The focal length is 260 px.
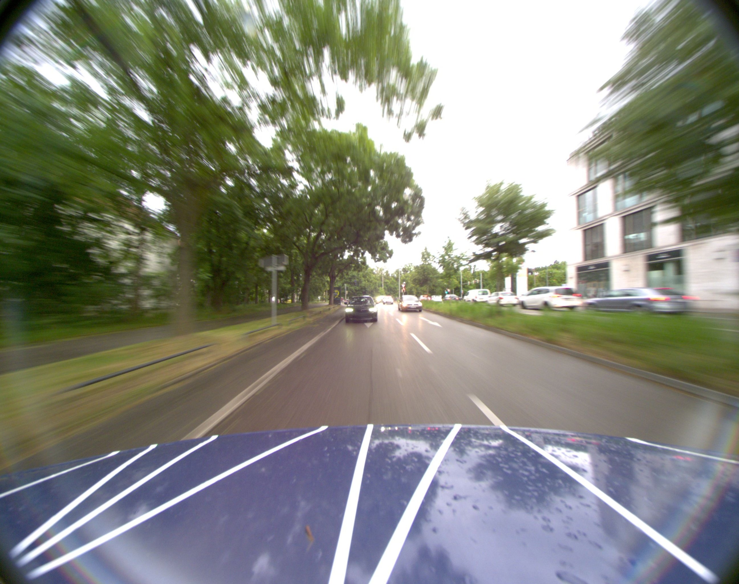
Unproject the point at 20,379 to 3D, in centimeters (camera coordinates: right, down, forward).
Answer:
(-586, 141, 433)

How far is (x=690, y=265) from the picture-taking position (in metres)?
17.9

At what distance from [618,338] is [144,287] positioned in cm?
1892

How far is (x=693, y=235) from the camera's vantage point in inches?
206

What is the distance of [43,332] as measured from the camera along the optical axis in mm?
7598

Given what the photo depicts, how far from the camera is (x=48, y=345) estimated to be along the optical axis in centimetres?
716

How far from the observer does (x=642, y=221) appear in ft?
70.2

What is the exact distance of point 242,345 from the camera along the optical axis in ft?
23.3

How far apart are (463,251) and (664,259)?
14791 mm

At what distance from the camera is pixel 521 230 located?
1187cm

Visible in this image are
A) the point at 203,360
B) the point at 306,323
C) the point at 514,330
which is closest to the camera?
the point at 203,360

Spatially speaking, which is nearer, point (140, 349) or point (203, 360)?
point (203, 360)

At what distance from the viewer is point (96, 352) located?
662cm

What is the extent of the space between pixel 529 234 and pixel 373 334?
784 cm

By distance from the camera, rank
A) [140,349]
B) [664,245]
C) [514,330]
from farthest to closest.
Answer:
[664,245] > [514,330] > [140,349]

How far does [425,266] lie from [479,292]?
7001 mm

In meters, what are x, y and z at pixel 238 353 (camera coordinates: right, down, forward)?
(-3.35, 1.46, 6.54)

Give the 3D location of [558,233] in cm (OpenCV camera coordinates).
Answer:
(877, -285, 1215)

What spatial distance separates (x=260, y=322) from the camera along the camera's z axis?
43.9ft

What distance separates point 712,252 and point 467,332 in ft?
64.2

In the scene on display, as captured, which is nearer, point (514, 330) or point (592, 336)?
point (592, 336)

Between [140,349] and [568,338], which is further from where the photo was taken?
[568,338]

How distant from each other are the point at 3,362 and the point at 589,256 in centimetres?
3739
